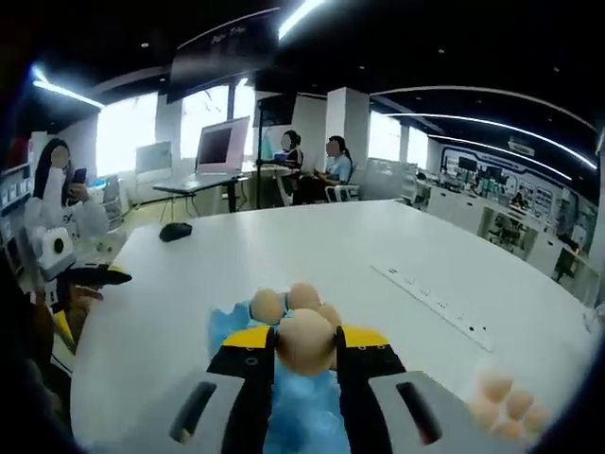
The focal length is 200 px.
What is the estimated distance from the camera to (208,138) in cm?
77.1

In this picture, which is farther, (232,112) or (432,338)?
(232,112)

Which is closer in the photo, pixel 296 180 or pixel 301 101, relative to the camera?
pixel 296 180

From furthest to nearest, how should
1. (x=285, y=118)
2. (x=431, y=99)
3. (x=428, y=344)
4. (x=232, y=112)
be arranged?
(x=431, y=99), (x=285, y=118), (x=232, y=112), (x=428, y=344)

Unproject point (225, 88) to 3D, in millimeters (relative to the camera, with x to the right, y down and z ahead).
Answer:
(-1784, -3259, 3318)

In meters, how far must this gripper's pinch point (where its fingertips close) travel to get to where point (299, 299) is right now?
0.11

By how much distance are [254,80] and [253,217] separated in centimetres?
434.7

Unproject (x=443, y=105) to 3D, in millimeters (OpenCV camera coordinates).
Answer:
(3203, -2979, 3046)

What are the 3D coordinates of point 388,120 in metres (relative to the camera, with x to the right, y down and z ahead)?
(2.420, -3.325, 4.797)

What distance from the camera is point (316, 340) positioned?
0.332 ft

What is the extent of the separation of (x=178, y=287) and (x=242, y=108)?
463.2 cm

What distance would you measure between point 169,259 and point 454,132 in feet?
23.79

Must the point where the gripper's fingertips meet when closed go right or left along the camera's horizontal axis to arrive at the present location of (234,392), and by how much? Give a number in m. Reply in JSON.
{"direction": "left", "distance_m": 0.036}

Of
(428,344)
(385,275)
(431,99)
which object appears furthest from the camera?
(431,99)

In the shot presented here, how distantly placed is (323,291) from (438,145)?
7.38m

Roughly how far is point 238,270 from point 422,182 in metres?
2.88

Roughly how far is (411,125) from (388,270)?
6817mm

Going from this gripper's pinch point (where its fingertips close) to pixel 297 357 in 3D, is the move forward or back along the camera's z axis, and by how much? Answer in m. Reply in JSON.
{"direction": "back", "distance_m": 0.030}

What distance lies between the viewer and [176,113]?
3072 millimetres

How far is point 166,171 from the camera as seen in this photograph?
3460 millimetres

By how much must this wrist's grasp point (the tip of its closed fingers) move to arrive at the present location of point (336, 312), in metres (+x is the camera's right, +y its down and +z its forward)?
(0.022, 0.029, 0.073)

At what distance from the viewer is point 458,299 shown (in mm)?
282

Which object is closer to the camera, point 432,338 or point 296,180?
point 432,338

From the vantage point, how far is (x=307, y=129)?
450.6 centimetres

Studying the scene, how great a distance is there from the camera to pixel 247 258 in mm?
397

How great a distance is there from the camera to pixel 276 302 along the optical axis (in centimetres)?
22.0

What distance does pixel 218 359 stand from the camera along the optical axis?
0.07 m
